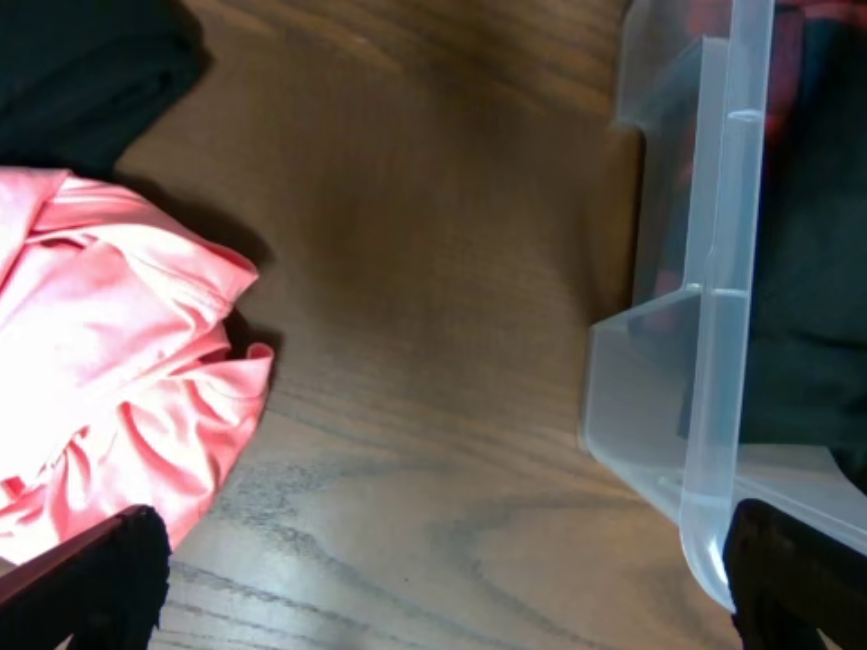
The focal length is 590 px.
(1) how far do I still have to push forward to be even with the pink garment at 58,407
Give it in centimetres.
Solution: approx. 11.5 cm
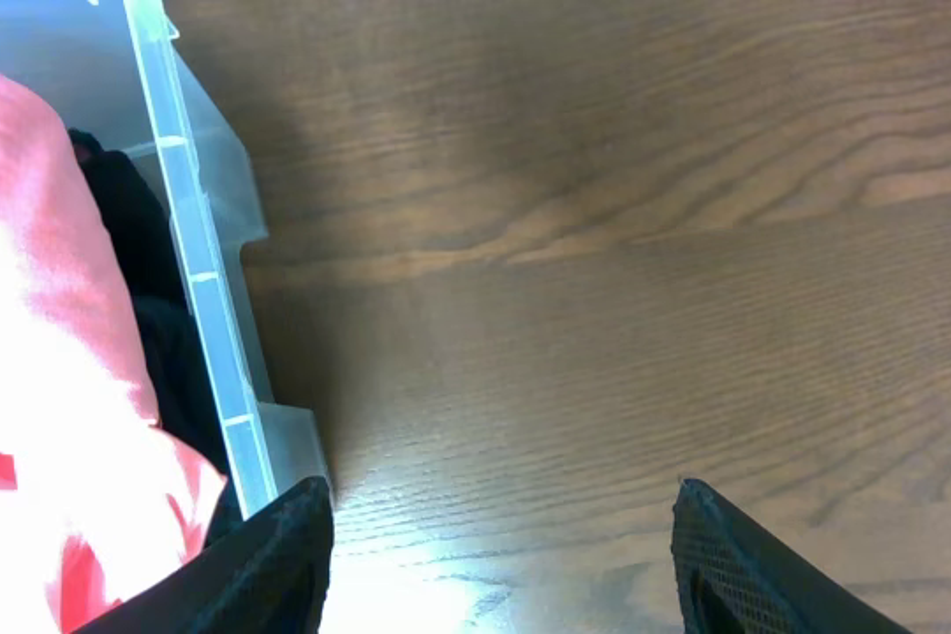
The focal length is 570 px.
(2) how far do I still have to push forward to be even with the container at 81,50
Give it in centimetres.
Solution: approx. 20.3 cm
